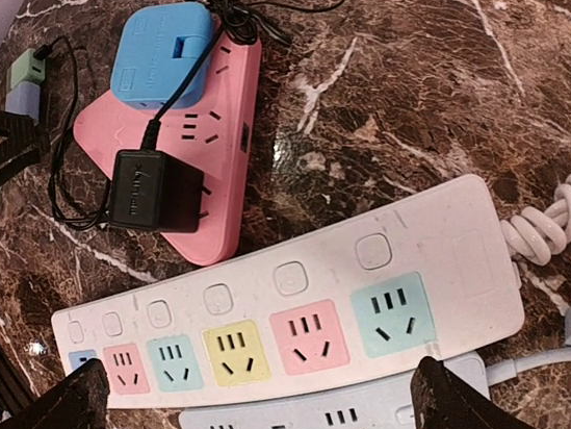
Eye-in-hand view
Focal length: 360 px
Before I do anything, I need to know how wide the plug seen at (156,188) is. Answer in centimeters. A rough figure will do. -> Edge to edge, the plug seen at (156,188) spans 3 centimeters.
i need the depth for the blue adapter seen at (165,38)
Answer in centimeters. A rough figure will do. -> The depth of the blue adapter seen at (165,38) is 19 centimeters.
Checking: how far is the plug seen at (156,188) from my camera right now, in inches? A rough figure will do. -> The plug seen at (156,188) appears at a camera distance of 6 inches.
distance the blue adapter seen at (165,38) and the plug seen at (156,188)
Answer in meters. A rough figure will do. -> The distance separating the blue adapter seen at (165,38) and the plug seen at (156,188) is roughly 0.10 meters.
